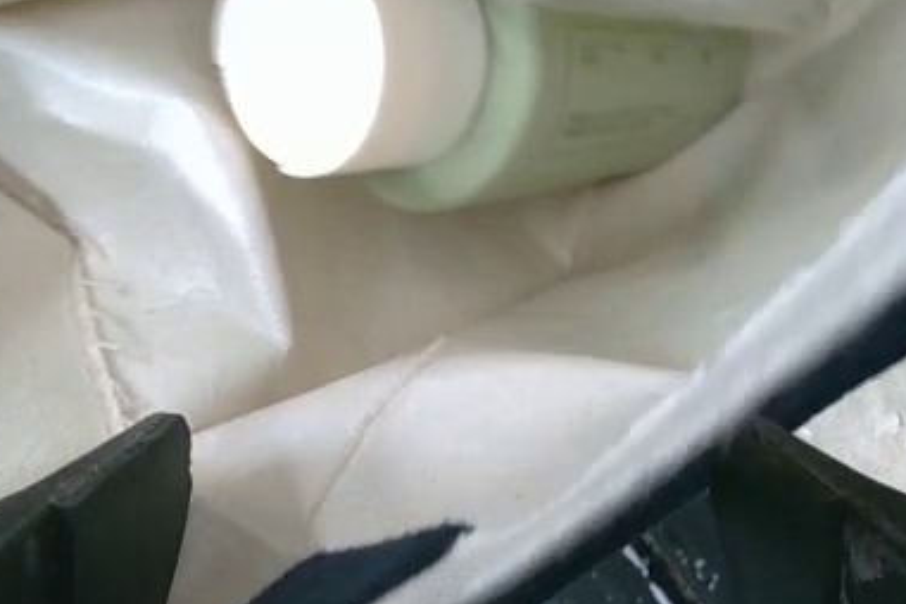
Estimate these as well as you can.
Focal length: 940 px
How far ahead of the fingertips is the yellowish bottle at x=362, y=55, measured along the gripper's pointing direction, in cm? 6.2 cm.
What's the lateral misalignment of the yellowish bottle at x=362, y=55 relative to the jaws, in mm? Left 16 mm.
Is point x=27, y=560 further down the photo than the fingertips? Yes.
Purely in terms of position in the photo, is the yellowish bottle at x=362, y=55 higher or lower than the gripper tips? Higher.
